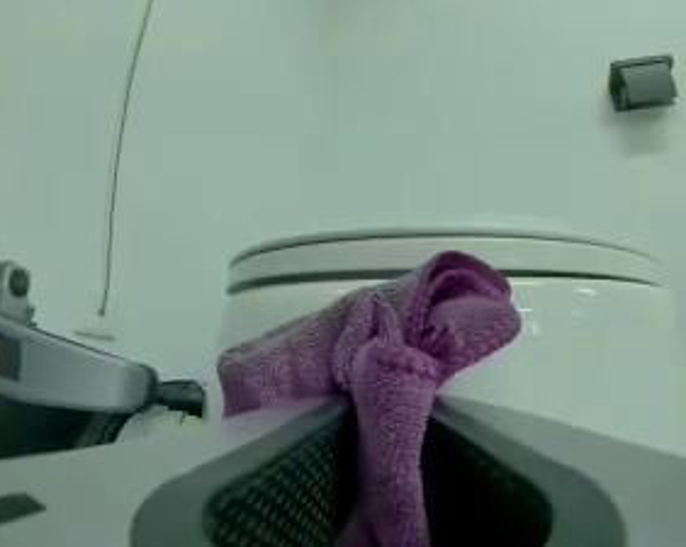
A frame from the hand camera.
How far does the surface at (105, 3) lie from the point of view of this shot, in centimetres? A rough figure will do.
It's 65 cm away.
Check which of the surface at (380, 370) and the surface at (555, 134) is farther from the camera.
The surface at (555, 134) is deeper.
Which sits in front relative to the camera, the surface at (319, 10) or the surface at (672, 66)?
The surface at (672, 66) is closer to the camera.
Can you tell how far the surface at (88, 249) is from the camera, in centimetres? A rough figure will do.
68 cm or so.
